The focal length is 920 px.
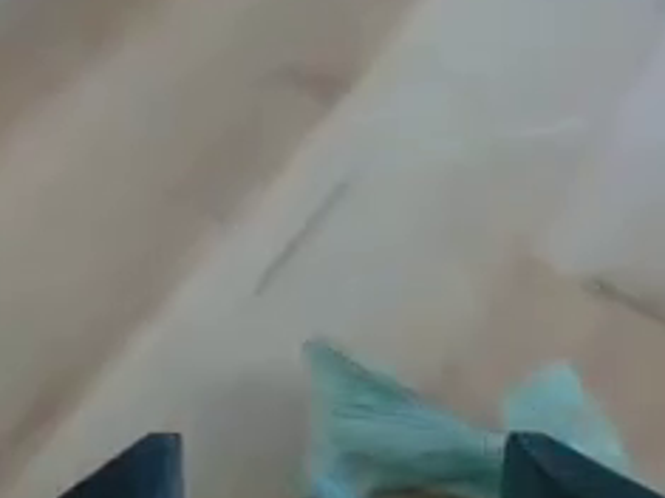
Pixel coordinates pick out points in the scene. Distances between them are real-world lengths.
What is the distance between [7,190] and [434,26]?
0.094 m

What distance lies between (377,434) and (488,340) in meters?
0.033

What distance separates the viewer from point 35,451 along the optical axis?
0.427 feet

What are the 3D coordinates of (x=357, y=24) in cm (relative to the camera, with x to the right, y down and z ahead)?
(0.5, -4.6, 19.7)

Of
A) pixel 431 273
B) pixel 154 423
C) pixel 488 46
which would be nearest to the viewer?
pixel 154 423

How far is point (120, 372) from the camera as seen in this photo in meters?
0.140

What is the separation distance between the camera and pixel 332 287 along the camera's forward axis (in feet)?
0.506

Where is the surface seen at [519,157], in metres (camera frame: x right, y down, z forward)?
(0.035, -0.017, 0.178)

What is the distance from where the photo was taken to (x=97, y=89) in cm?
17.7

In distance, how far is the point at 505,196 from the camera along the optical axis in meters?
0.171

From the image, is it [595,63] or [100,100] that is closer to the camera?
[100,100]

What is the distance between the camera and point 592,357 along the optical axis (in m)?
0.151

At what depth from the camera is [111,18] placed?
19.0 centimetres

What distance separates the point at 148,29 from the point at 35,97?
0.094 ft

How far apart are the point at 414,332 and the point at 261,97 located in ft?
0.192

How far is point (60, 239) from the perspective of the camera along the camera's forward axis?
0.154m

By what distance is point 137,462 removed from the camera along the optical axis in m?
0.093

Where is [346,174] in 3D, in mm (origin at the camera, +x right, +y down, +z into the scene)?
(2, -13, 170)

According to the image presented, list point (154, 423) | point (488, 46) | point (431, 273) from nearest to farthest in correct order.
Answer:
point (154, 423)
point (431, 273)
point (488, 46)

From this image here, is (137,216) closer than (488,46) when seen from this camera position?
Yes

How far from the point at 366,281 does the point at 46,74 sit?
76mm

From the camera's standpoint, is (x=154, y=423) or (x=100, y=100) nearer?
(x=154, y=423)

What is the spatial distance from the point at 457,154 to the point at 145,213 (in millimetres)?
59
